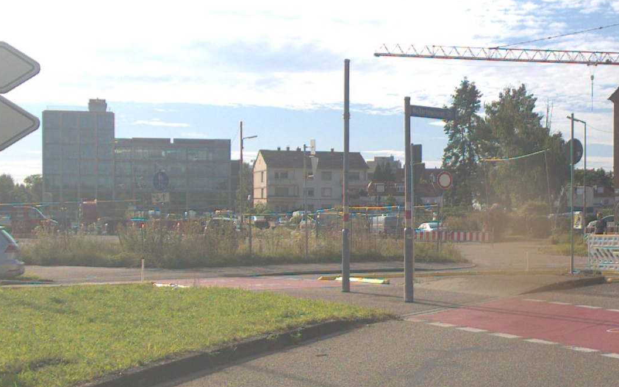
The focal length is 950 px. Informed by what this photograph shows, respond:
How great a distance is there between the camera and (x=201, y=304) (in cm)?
1513

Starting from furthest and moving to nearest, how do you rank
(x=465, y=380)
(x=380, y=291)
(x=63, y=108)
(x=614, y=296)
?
(x=380, y=291), (x=614, y=296), (x=63, y=108), (x=465, y=380)

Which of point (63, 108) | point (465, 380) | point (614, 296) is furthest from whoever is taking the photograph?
point (614, 296)

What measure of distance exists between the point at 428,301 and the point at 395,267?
11.5m

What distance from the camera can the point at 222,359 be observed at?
10.0 metres

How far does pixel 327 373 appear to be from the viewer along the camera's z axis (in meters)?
9.30

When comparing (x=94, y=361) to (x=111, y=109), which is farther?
(x=111, y=109)

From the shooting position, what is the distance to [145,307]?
47.8 ft

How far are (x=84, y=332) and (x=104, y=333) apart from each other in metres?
0.47

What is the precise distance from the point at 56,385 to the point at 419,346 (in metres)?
4.88

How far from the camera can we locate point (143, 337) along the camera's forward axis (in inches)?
411

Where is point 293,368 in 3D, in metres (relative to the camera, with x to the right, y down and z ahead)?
(-0.16, 1.70, 9.70)

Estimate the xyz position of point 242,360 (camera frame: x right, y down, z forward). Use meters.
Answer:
(-0.72, 1.72, 10.37)

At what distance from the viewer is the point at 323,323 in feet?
41.4

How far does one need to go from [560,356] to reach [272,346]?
3335 millimetres

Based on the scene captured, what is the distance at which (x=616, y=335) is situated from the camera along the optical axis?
1237 centimetres

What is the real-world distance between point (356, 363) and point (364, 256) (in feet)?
70.0

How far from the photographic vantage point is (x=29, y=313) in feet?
45.9

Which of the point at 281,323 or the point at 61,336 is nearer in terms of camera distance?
the point at 61,336

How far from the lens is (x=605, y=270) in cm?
2606

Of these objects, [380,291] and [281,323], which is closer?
[281,323]

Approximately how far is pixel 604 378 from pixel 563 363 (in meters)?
0.87

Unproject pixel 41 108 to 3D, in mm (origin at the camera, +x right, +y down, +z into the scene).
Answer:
(-2477, -752, 9178)
